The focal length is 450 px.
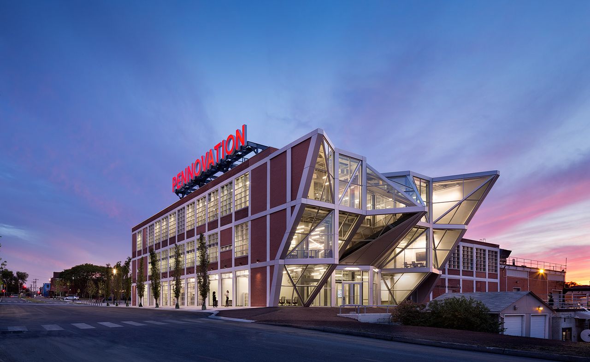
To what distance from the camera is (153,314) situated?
1303 inches

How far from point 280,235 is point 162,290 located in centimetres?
4103

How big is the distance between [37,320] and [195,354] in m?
18.6

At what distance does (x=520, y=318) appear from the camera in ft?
107

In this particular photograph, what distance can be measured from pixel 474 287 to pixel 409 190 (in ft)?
89.7

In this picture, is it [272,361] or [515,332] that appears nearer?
[272,361]

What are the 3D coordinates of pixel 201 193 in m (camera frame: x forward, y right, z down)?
(59.19, -12.43, 1.65)

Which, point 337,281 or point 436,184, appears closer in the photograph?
point 337,281

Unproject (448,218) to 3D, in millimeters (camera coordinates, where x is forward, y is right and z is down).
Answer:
(50094, 17245, 4240)

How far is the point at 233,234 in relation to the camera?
1918 inches

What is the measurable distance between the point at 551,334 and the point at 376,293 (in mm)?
16501

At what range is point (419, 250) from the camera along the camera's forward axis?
48.8 metres

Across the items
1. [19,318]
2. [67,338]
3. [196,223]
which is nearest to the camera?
[67,338]

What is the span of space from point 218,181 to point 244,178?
7470 millimetres

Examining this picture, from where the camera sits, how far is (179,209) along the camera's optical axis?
66.9 m

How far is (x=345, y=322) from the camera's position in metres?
23.7

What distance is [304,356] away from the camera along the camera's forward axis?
11719 millimetres

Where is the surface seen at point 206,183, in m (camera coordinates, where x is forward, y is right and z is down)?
(59.47, -11.76, 0.37)

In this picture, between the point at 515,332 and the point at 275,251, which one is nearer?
the point at 515,332

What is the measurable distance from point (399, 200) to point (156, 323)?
87.6 ft

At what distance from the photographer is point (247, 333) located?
17.8 metres

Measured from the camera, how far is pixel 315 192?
3828cm

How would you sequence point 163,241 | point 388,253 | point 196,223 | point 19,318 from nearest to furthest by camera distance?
point 19,318
point 388,253
point 196,223
point 163,241
